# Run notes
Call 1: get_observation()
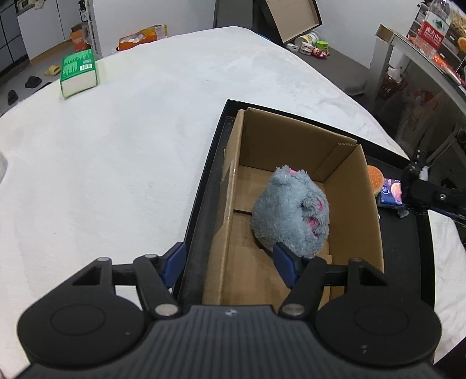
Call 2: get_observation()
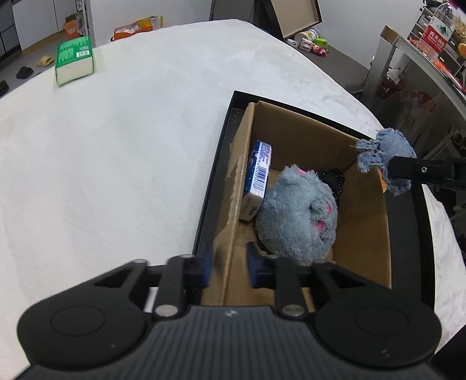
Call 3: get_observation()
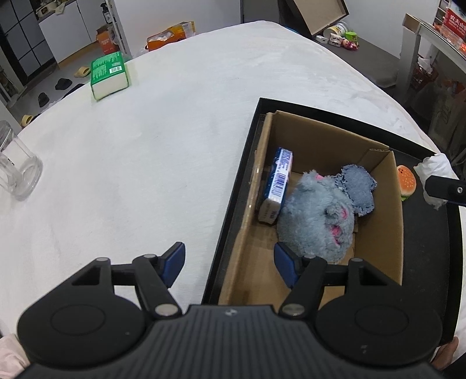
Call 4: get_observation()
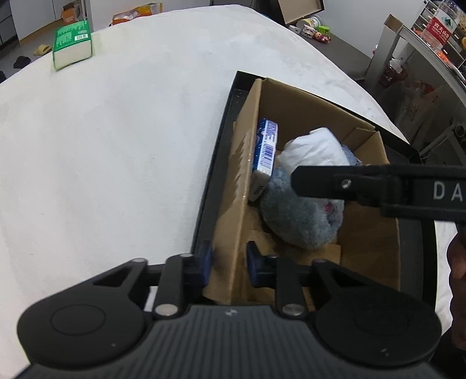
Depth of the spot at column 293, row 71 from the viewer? The spot at column 293, row 71 appears at a camera distance of 37.8 centimetres.
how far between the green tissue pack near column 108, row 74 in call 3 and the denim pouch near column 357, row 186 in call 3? The estimated distance from the denim pouch near column 357, row 186 in call 3 to the green tissue pack near column 108, row 74 in call 3 is 53.7 centimetres.
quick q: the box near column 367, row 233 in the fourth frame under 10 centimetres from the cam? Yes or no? No.
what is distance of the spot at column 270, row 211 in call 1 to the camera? The distance between the lens and the spot at column 270, row 211 in call 1 is 20.6 centimetres.
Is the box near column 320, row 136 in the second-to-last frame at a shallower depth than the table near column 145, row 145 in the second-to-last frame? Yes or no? Yes.
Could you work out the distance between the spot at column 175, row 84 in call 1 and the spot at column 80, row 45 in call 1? The spot at column 175, row 84 in call 1 and the spot at column 80, row 45 in call 1 are 180.9 centimetres apart.
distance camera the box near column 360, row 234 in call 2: The box near column 360, row 234 in call 2 appears at a camera distance of 19.6 centimetres.
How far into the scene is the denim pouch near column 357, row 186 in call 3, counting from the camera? The depth at the denim pouch near column 357, row 186 in call 3 is 20.5 centimetres.
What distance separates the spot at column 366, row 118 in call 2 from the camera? The distance between the lens and the spot at column 366, row 118 in call 2 is 39.8 centimetres.
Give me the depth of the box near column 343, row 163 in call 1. The range from the camera to the box near column 343, row 163 in call 1 is 24.3 centimetres.
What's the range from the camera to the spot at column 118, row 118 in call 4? Seen from the camera, the spot at column 118, row 118 in call 4 lies at a depth of 26.0 centimetres.
